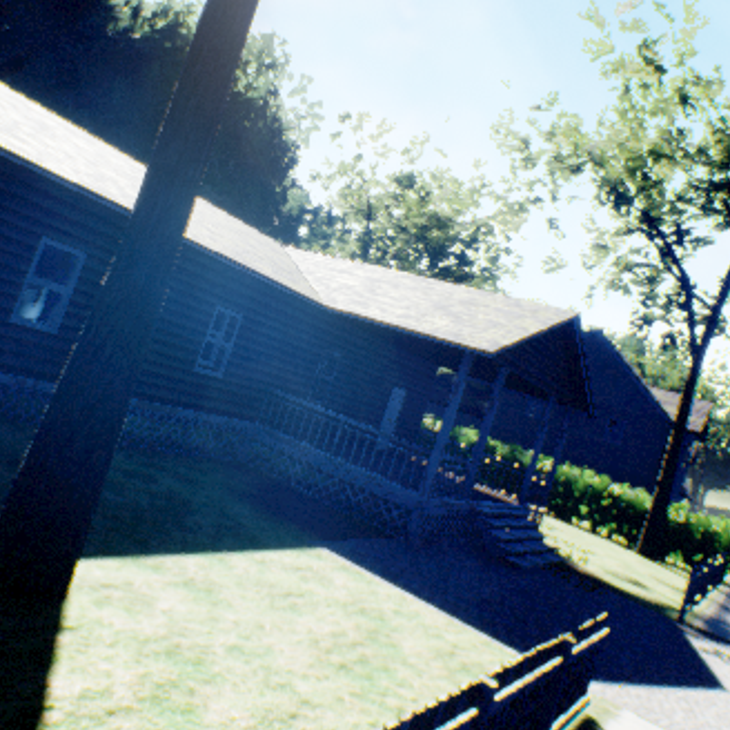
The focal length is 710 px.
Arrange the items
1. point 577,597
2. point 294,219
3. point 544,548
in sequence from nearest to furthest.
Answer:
point 577,597
point 544,548
point 294,219

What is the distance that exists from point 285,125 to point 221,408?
4013 cm

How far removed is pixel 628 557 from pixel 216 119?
90.5ft

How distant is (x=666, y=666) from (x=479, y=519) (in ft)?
17.4

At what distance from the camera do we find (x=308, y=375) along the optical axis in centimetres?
2024

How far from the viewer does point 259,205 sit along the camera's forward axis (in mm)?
52201

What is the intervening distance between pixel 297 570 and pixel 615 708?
4.50 m

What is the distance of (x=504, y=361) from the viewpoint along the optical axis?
1830 cm

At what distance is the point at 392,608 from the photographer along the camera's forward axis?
37.0ft

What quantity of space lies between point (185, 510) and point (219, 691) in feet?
18.7

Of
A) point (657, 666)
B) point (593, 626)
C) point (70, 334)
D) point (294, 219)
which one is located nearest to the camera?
point (593, 626)

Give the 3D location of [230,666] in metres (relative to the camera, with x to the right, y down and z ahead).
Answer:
(-1.35, 2.85, 7.26)

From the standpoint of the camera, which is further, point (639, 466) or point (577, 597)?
point (639, 466)

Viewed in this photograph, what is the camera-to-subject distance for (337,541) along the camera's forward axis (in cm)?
1408

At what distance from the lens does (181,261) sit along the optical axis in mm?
14776

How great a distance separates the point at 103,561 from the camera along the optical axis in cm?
849

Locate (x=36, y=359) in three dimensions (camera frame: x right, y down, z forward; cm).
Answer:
(-600, -12, 1243)

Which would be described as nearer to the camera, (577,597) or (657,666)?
(657,666)

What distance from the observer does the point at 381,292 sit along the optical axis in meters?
19.8

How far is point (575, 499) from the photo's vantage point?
119 ft

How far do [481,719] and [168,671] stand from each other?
2.82 metres

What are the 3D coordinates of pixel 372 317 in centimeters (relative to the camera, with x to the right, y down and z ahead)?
(10, -123, 1704)

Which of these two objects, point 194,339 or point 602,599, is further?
point 602,599
